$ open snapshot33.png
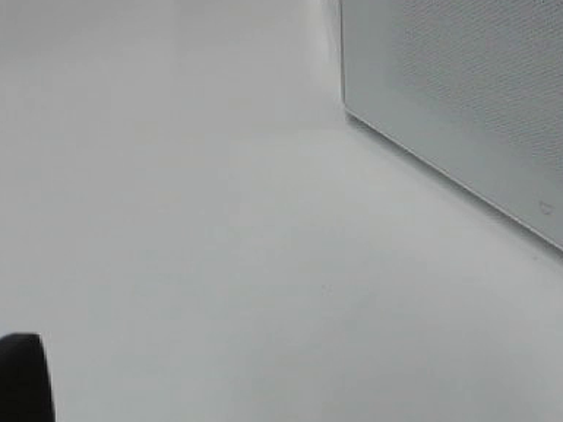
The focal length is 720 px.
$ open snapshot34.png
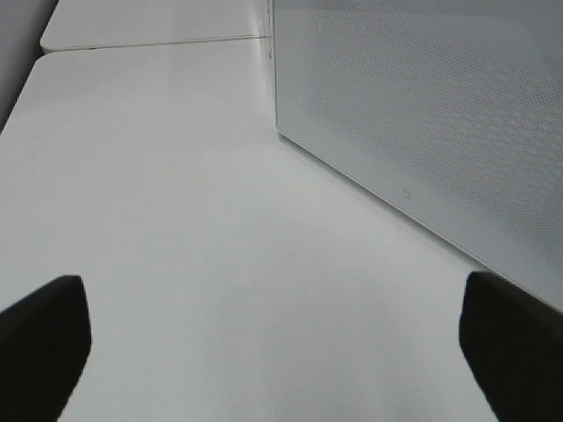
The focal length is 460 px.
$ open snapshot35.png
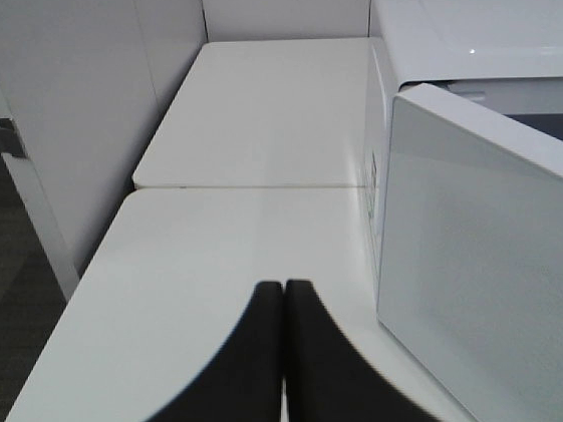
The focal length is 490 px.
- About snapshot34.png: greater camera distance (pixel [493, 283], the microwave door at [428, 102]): the microwave door at [428, 102]
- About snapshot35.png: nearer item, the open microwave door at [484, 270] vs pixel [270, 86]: the open microwave door at [484, 270]
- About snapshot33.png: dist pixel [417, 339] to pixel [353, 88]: 0.19 m
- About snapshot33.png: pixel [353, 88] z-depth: 0.51 m
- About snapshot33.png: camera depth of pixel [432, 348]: 0.41 m
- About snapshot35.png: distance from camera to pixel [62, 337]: 0.51 m
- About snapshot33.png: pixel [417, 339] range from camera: 0.41 m
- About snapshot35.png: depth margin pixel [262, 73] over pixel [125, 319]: 0.45 m
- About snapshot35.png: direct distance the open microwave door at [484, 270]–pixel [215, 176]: 0.45 m
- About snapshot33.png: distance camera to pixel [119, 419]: 0.40 m
